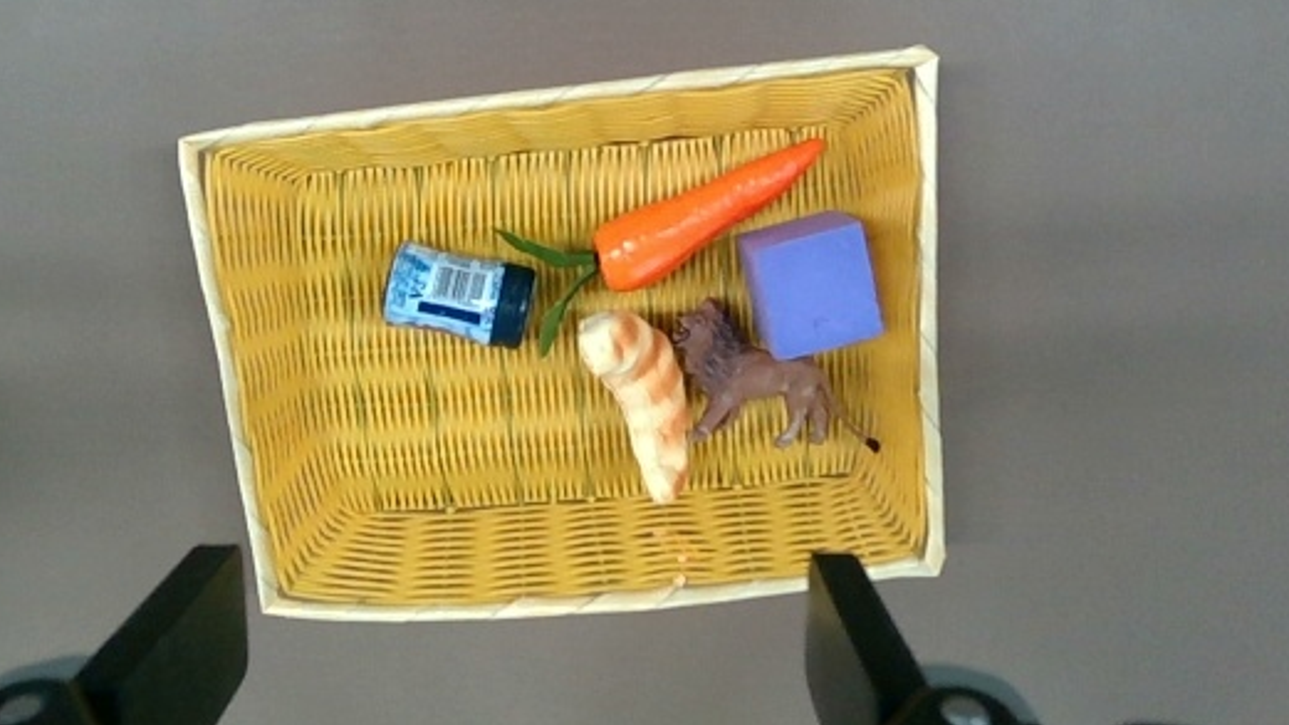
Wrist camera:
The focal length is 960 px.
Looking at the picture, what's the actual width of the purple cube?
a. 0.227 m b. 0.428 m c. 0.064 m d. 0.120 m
c. 0.064 m
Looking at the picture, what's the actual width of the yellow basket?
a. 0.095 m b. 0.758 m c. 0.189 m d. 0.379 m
d. 0.379 m
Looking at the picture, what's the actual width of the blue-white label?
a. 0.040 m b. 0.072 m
a. 0.040 m
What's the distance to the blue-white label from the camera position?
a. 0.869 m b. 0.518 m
b. 0.518 m
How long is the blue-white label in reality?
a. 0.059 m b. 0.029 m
a. 0.059 m
